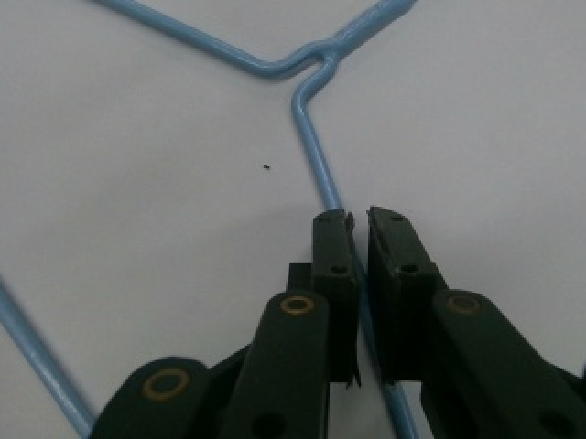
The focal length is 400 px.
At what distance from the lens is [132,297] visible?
0.352ft

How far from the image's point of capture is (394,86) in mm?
118

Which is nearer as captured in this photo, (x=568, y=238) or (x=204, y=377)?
(x=204, y=377)

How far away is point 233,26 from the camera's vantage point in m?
0.123

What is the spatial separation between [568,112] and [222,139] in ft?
0.343

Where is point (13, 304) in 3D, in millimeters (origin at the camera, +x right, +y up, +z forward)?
(-73, -22, 107)

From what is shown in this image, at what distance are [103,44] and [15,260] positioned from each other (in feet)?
0.221

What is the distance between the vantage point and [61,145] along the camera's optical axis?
0.116 meters

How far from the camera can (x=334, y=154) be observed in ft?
0.374

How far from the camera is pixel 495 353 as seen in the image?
0.053 metres

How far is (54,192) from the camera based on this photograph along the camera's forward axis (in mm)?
113

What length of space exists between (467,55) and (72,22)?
4.80 inches

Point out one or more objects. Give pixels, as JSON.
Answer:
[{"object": "blue hanger", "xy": [319, 150]}]

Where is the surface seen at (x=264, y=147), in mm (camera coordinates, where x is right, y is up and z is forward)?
(-8, 21, 115)

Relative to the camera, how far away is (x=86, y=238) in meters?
0.111

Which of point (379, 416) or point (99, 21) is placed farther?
point (99, 21)

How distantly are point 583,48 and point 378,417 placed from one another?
128 mm
